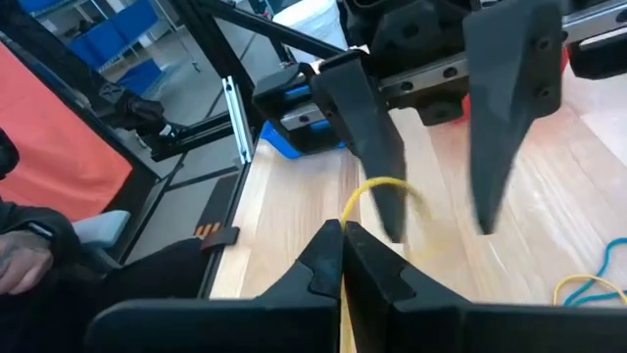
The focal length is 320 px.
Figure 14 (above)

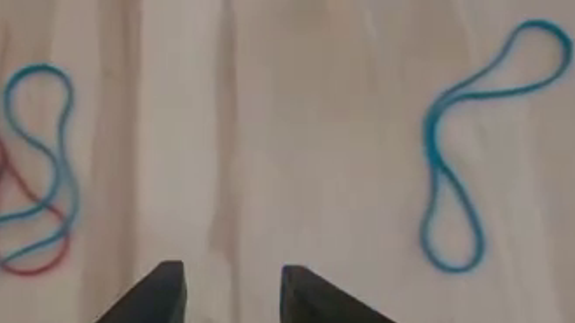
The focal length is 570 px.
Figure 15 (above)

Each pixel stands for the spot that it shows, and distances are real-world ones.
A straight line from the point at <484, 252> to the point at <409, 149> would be 57 mm long.
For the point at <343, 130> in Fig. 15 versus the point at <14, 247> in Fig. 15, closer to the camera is the point at <14, 247> in Fig. 15.
